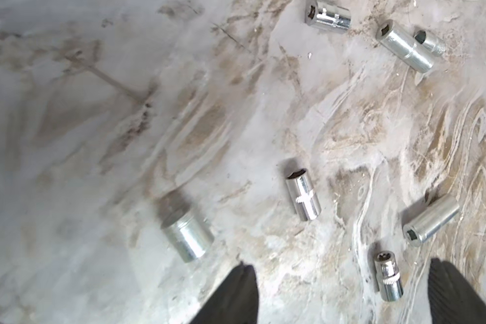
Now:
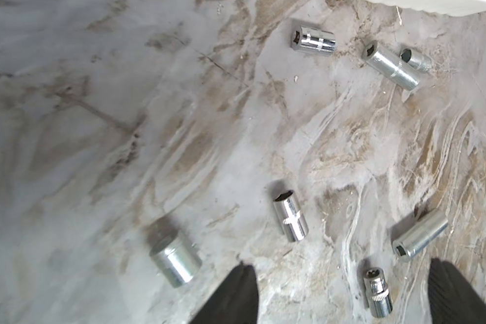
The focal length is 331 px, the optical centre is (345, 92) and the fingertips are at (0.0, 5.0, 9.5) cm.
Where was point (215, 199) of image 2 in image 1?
[227, 174]
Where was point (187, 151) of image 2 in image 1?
[199, 124]
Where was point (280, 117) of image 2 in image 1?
[294, 94]
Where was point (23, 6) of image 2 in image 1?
out of view
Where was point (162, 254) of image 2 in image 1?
[174, 227]
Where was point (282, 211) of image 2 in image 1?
[295, 190]
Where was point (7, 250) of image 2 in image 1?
[14, 217]
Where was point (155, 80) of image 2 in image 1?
[168, 49]
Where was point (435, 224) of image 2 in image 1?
[446, 210]
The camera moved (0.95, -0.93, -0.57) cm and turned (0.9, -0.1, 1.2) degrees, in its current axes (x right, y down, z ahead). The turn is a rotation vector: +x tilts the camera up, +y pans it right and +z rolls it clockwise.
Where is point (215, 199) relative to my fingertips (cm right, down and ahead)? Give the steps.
Match in image 1: (227, 174)
Lens distortion: small, but non-square pixels can throw off triangulation
Depth ≈ 17.4 cm
Right of the camera ≈ -6.8 cm
Down from the camera ≈ 5.3 cm
Offset = (right, down, depth) − fingertips = (-6.8, 5.3, 17.4) − (0.0, 5.0, 9.5) = (-6.8, 0.3, 7.9) cm
Is that point where the fingertips would close? no
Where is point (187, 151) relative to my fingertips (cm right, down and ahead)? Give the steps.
Match in image 1: (199, 124)
Lens distortion: small, but non-square pixels can throw off triangulation
Depth ≈ 16.9 cm
Right of the camera ≈ -8.0 cm
Down from the camera ≈ 2.8 cm
Offset = (right, down, depth) − fingertips = (-8.0, 2.8, 16.9) − (0.0, 5.0, 9.5) = (-8.0, -2.2, 7.4) cm
Is that point where the fingertips would close? no
